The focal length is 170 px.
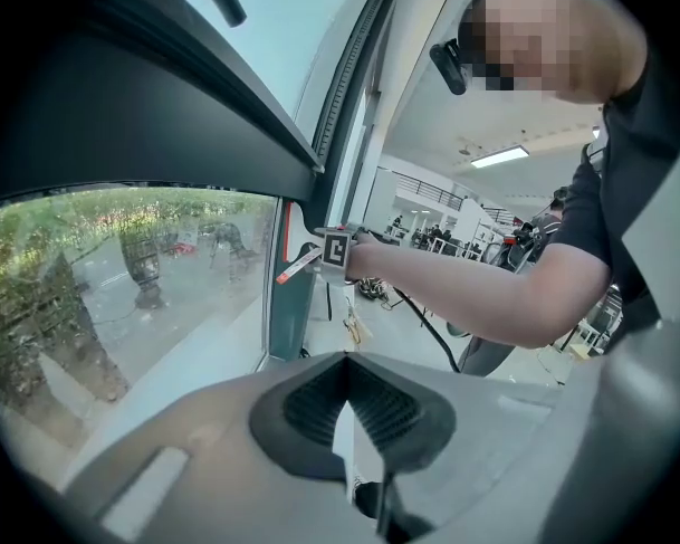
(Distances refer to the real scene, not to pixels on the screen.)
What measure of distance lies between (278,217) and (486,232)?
16.669ft

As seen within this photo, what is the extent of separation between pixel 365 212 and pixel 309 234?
111.60 inches

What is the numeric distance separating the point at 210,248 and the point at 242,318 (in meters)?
0.261

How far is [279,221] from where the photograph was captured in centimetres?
41.9

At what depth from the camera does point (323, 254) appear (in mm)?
258

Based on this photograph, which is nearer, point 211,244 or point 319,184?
point 211,244

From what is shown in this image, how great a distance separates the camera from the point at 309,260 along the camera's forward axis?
29.1 cm

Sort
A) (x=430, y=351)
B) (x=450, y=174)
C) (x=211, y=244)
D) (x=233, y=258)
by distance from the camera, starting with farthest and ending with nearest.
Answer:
(x=450, y=174) > (x=430, y=351) > (x=233, y=258) > (x=211, y=244)

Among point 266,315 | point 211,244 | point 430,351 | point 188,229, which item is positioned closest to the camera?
point 188,229

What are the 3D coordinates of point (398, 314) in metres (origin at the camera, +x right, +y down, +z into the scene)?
(0.708, 0.523, 1.962)

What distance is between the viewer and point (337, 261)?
241 millimetres

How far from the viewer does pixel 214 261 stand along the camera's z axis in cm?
27.8

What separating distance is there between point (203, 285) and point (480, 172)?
15.034ft

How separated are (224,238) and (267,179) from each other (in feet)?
0.558

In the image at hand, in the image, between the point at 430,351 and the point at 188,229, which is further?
the point at 430,351

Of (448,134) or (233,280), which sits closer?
(233,280)

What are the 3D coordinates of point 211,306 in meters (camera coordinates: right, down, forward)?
(-0.268, 0.073, 0.300)

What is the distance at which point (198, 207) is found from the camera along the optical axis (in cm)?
19.8

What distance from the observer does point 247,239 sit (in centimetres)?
35.5

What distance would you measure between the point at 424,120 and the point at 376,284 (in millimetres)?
2734

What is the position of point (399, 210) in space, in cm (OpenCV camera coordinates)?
(166.9, -173.7, 442.4)

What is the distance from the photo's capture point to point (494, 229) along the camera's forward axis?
3.380 meters

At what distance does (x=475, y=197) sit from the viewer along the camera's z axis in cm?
376.8
